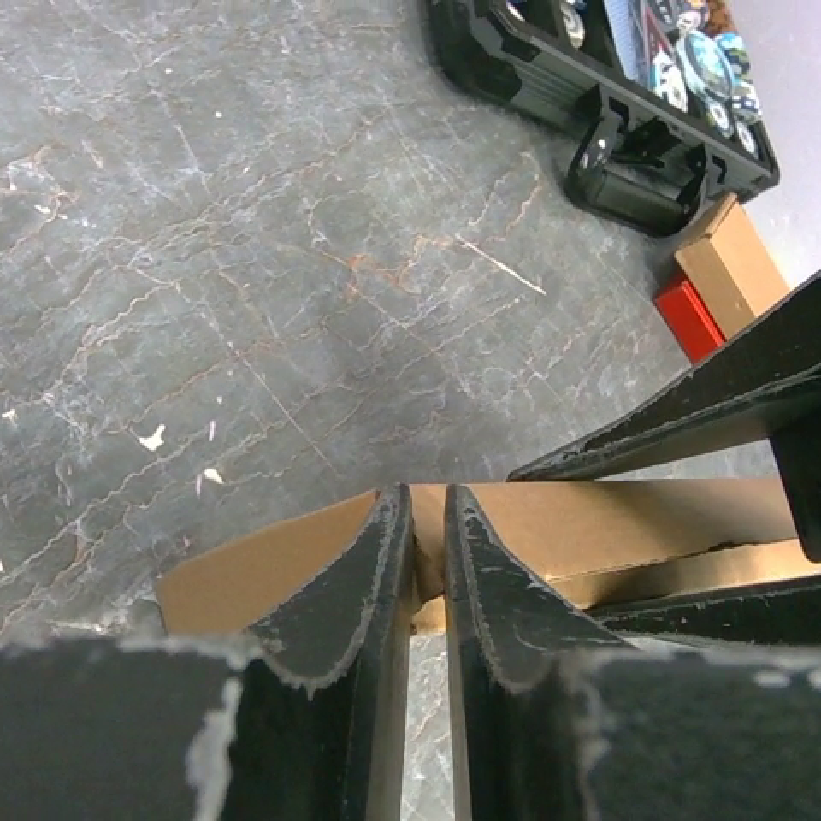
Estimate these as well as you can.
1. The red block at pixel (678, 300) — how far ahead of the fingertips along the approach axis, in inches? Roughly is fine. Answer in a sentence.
The forward offset of the red block at pixel (678, 300) from the gripper's fingertips along the tool axis is 12 in.
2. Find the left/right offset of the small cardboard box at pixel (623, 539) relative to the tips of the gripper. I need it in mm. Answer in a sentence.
Measured sideways from the fingers, the position of the small cardboard box at pixel (623, 539) is 51 mm right.
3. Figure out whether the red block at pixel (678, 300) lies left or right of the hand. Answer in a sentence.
To bring the tool in line with the red block at pixel (678, 300), nudge it right.
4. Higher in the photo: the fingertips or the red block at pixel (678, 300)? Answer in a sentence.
The red block at pixel (678, 300) is higher in the photo.
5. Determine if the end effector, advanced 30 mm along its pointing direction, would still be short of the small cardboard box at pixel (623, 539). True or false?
False.
